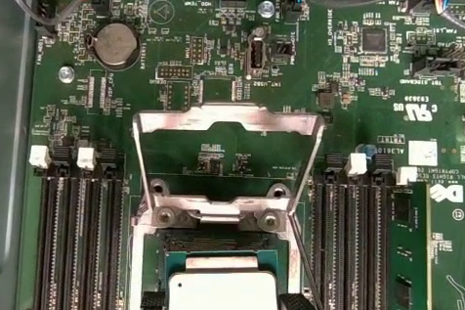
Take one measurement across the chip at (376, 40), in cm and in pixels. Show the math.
Actual size: about 1.2 cm
Endpoints: (361, 40), (386, 40)
Apparent size = 386 - 361 = 25 px
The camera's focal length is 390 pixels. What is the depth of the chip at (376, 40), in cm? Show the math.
Depth = focal length * actual size / apparent size = 390 * 1.2 / 25 = 18.7 cm
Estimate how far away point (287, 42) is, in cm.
18.4
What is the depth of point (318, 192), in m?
0.175
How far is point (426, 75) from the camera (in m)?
0.181
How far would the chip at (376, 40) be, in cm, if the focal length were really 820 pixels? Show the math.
Depth = focal length * actual size / apparent size = 820 * 1.2 / 25 = 39.4 cm
